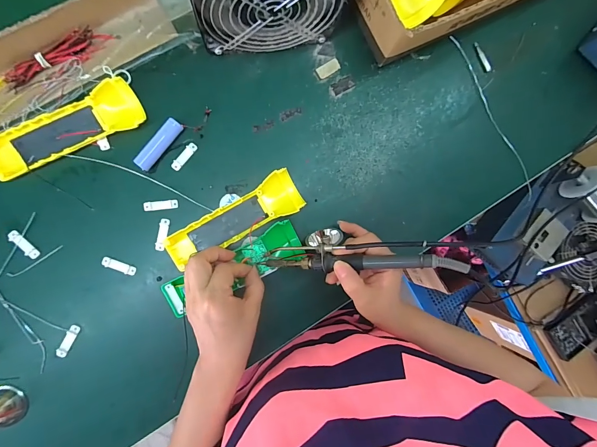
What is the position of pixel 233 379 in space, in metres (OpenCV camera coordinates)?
(-0.063, 0.152, 0.310)

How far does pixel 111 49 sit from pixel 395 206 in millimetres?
384

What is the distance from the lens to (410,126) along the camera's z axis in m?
0.42

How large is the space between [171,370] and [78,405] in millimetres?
112

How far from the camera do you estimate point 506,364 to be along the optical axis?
1.197 ft

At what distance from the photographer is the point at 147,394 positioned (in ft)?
1.26

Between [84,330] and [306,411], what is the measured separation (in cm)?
28.3

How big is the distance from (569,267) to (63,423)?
2.761 feet

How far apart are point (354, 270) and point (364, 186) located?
13.7cm

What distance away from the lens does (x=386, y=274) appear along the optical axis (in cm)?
32.1

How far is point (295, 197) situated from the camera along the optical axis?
1.278ft

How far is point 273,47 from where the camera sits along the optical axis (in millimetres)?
384

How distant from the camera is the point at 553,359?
2.139ft

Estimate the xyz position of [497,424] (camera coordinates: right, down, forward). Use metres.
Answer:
(0.144, 0.145, 0.226)

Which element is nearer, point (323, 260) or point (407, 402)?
point (407, 402)

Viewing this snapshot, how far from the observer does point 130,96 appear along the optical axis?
37.1 cm

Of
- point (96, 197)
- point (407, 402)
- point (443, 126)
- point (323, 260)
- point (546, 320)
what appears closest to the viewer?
point (407, 402)

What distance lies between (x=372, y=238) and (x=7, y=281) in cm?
40.5

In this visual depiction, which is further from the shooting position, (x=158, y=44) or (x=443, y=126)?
(x=443, y=126)

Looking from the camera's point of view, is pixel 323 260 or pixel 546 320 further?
pixel 546 320

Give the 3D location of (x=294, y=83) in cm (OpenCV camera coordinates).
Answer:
(-0.4, -17.3, 40.1)

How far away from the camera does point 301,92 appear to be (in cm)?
40.2

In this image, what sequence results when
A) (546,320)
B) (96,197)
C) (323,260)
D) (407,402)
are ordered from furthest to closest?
1. (546,320)
2. (96,197)
3. (323,260)
4. (407,402)
